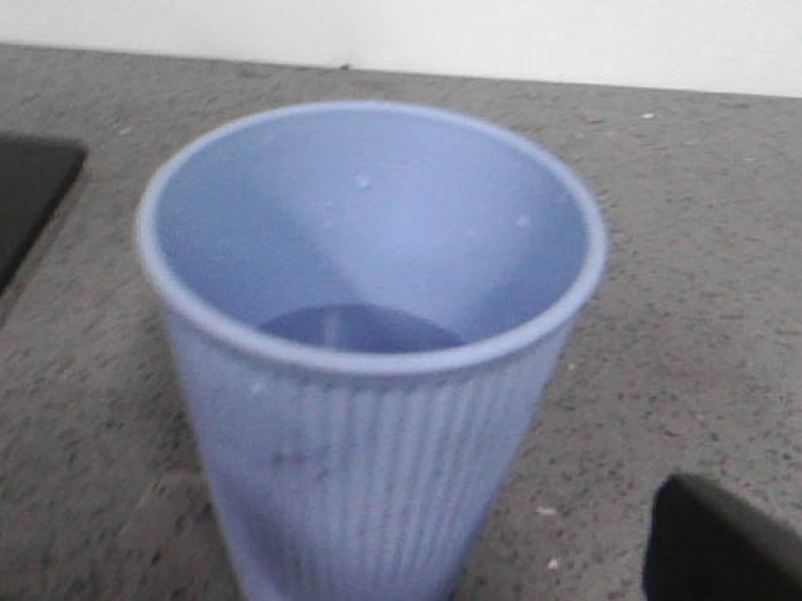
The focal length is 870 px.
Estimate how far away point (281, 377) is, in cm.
12.9
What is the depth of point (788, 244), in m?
0.34
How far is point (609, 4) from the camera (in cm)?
41.9
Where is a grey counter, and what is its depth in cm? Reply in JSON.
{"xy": [749, 292], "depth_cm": 32.1}
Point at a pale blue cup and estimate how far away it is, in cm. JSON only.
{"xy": [368, 372], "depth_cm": 12.5}
